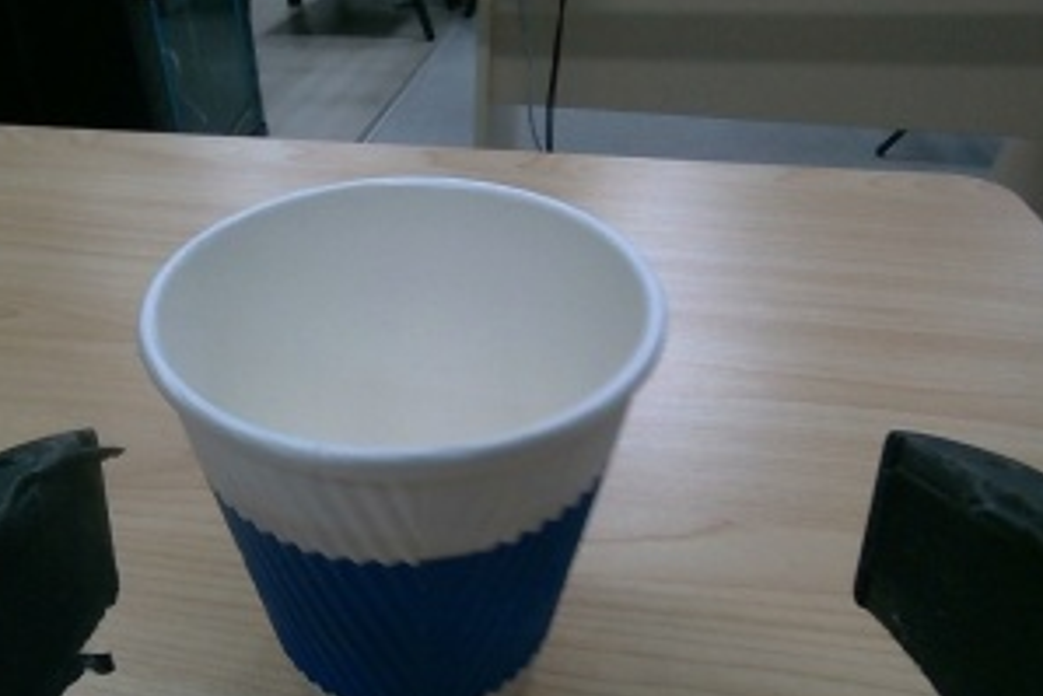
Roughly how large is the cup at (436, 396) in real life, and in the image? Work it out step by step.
Physical size ≈ 9.1 cm
Endpoints: (335, 186), (548, 627)
Apparent size = sqrt((548 - 335)^2 + (627 - 186)^2) = 490 px
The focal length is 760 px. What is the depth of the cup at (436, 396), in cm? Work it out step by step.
Distance from the camera = focal length * physical size / apparent size = 760 * 9.1 / 490 = 14.1 cm
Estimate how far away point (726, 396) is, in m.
0.24
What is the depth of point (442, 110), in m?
2.39
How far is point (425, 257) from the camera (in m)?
0.15
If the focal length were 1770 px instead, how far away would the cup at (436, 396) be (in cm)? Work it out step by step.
Distance from the camera = focal length * physical size / apparent size = 1770 * 9.1 / 490 = 32.9 cm
